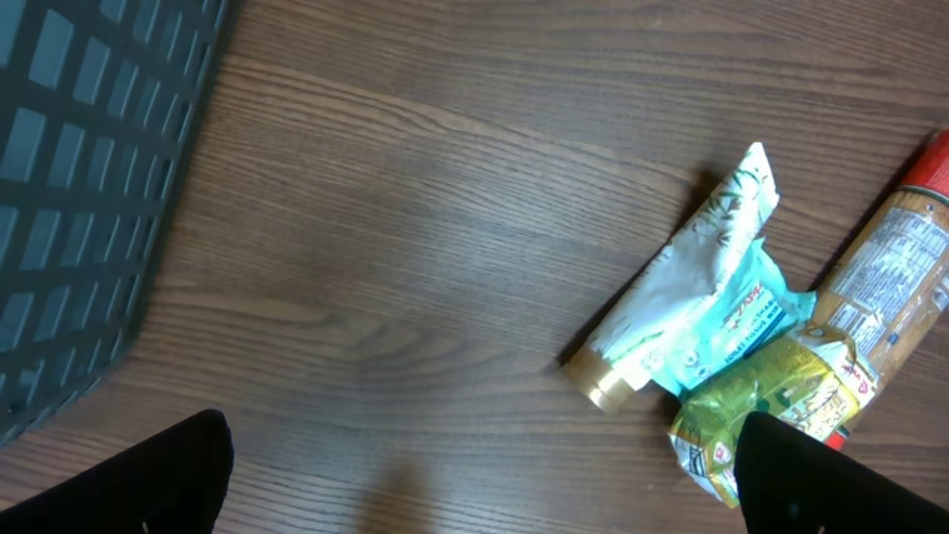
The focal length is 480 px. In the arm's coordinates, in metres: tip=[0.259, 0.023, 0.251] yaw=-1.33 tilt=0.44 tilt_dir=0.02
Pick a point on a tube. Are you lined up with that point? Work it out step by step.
Tube: at (675, 275)
Where the gripper would land: (437, 305)
Offset right in the picture ≈ 0.168 m
Offset up in the picture ≈ 0.026 m
Picture right, in the arm's axes = (cos(yaw), sin(yaw)) = (cos(-1.33), sin(-1.33)) = (0.238, -0.971)
Picture up, in the arm's axes = (-sin(yaw), cos(yaw)) = (0.971, 0.238)
Move = offset right × picture right + offset up × picture up = 0.168 × (0.238, -0.971) + 0.026 × (0.971, 0.238) = (0.065, -0.157) m
Target = tip + move = (0.259, 0.023) + (0.065, -0.157) = (0.324, -0.134) m
Length of the move = √(0.065² + (-0.157)²) = 0.170 m
Lined up (within 0.02 m)? 0.170 ≥ 0.02, so no
